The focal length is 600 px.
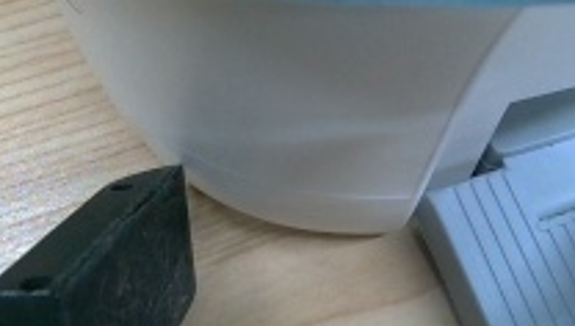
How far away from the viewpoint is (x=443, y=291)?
4.22 inches

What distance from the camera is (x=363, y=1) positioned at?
5.7 cm

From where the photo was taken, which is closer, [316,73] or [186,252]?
[316,73]

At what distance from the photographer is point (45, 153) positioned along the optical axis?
0.12 m

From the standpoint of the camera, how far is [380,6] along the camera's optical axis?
0.06 m

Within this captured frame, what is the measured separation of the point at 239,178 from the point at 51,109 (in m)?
0.06

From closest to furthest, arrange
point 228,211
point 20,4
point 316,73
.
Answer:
1. point 316,73
2. point 228,211
3. point 20,4

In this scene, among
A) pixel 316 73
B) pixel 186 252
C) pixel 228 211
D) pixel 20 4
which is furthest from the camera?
pixel 20 4

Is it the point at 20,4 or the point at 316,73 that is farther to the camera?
the point at 20,4

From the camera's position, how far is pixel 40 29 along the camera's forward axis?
13.7 centimetres

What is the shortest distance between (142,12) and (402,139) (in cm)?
3.6

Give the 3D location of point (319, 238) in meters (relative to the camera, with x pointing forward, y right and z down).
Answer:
(0.113, 0.006, 0.014)

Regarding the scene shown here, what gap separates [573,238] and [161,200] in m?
0.07

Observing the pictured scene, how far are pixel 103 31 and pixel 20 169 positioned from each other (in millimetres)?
49

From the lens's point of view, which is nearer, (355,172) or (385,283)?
(355,172)

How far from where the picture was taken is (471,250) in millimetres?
98

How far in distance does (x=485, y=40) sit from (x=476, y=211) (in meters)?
0.04

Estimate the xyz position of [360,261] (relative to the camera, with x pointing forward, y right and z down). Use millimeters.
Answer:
(110, 14, 18)

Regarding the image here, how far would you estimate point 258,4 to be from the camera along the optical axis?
2.41 inches

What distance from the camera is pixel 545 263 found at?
97 millimetres

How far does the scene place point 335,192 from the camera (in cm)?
9.4

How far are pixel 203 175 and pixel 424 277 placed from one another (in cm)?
4.5

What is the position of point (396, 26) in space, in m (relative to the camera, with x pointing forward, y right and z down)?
(0.062, 0.011, -0.014)
